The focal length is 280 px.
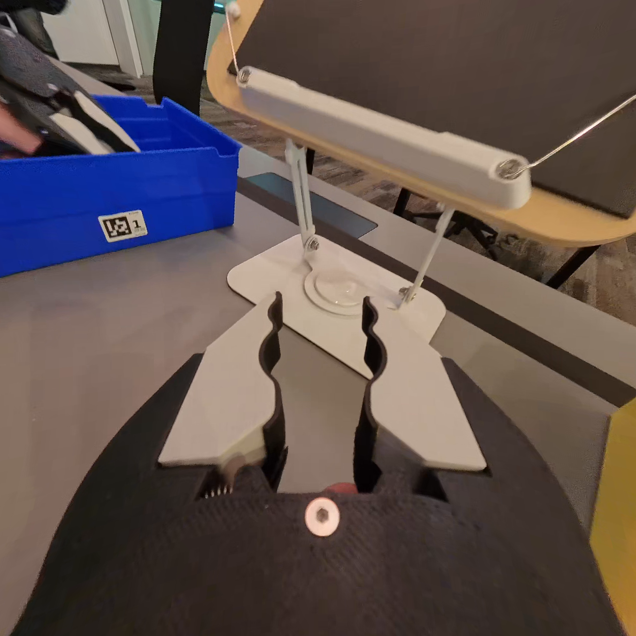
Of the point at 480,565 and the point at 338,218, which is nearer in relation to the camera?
the point at 480,565

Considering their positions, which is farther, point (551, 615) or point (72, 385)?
point (72, 385)

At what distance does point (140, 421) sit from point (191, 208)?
334 millimetres

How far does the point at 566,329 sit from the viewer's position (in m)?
0.351

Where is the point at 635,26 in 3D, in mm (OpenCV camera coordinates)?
(167, -153, 149)

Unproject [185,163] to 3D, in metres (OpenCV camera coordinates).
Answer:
(-0.140, -0.164, 0.304)

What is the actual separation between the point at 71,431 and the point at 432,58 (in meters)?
0.336

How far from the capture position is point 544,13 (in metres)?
0.163

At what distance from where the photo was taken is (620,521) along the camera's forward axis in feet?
0.566

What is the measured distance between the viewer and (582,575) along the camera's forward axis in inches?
1.77

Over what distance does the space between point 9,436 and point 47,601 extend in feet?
0.691

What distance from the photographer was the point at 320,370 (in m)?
0.253

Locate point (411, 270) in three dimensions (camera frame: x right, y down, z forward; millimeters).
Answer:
(132, -67, 395)

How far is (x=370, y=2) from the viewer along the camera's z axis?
0.197 m

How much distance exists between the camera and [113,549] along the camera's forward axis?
1.89 inches

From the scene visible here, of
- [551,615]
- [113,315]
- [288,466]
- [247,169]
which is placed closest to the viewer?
[551,615]

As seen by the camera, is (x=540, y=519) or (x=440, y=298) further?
(x=440, y=298)

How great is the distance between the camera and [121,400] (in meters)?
0.208

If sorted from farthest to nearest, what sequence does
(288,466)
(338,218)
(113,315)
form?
(338,218) → (113,315) → (288,466)

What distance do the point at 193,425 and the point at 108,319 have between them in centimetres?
24.7

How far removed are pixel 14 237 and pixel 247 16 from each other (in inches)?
10.86

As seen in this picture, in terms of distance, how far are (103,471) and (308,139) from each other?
0.224m

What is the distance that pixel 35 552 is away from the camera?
145 millimetres
